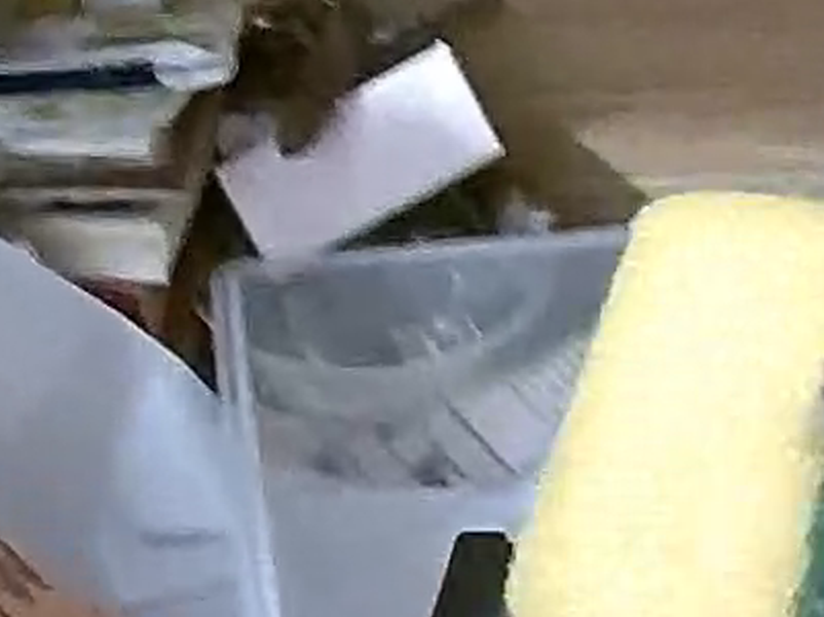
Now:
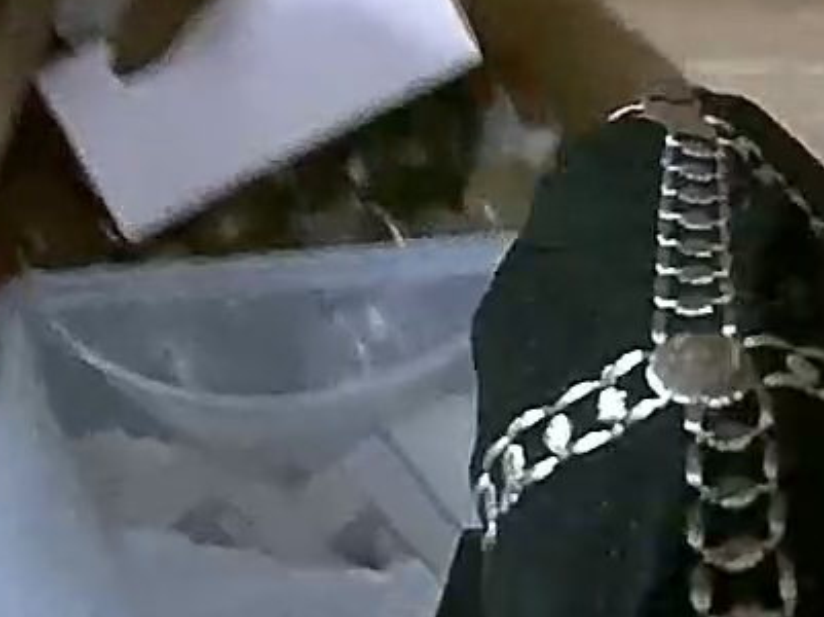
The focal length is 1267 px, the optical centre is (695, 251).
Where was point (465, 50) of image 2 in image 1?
[495, 150]
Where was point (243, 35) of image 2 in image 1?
[353, 137]
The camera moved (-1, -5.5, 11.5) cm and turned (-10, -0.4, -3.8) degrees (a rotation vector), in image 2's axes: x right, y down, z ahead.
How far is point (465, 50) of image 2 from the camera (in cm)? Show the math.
Match in image 1: (495, 150)
Lens distortion: small
With the camera's turn undone = (495, 150) rotated by (10, 0.4, 3.8) degrees = (513, -91)
Disparity in y = -91 - 50 = -141 px
Pixels from centre = -91 - 251 = -342 px
Depth = (focal length * move down - pixels from centre * move ahead) / disparity = (1267 * (-5.5) - (-342) * 11.5) / (-141) = (-6968.5 - (-3933)) / (-141) = -3035.5 / (-141) = 21.5 cm
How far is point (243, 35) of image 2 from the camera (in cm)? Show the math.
Match in image 1: (353, 137)
Lens distortion: too large to triangulate
Depth by eye: about 19.6 cm
